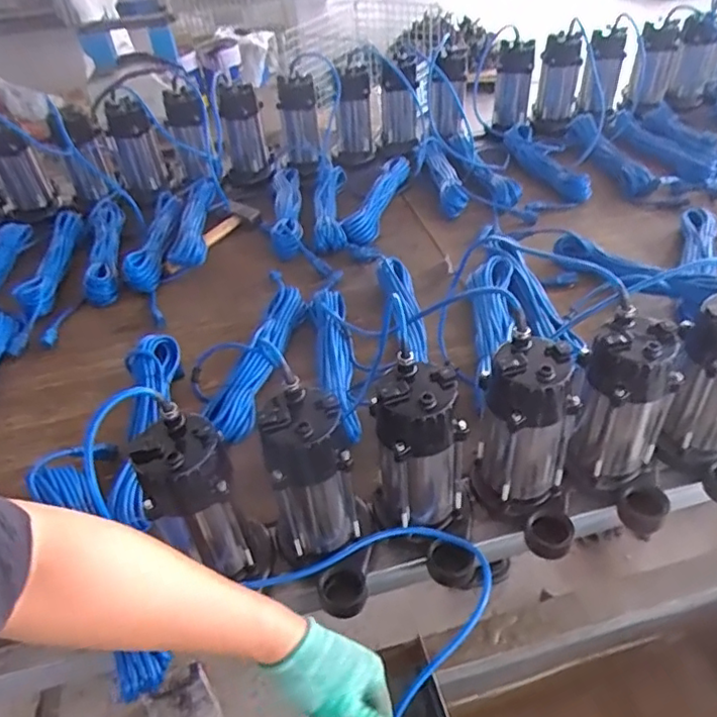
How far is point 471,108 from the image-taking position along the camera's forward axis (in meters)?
1.55

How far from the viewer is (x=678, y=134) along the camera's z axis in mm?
1467

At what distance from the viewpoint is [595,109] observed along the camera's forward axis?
1524 millimetres

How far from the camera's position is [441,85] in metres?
1.42

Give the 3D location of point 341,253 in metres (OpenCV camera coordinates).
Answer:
(-0.034, -0.212, 1.208)

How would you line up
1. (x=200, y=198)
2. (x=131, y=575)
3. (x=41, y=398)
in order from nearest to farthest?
(x=131, y=575) < (x=41, y=398) < (x=200, y=198)

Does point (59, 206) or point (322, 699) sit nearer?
point (322, 699)

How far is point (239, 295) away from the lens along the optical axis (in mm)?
1168

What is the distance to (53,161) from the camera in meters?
1.26

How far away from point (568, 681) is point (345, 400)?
1.536 feet

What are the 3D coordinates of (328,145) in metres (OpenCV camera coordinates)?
(-0.074, -0.526, 1.475)

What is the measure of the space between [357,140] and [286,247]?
1.375ft

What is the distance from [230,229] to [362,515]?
2.581ft

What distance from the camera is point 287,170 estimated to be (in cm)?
141.5

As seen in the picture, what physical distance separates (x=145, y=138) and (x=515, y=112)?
0.91 metres

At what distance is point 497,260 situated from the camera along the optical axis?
3.499 feet

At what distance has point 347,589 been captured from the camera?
0.71m

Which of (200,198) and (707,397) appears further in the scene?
(200,198)

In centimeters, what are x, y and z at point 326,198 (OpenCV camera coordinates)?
(-7.1, -35.8, 133.2)

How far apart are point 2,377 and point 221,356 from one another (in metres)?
0.40

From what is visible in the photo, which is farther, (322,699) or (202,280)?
(202,280)

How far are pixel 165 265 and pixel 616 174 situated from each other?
1.02 meters

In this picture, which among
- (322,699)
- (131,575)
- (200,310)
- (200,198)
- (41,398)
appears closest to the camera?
(131,575)
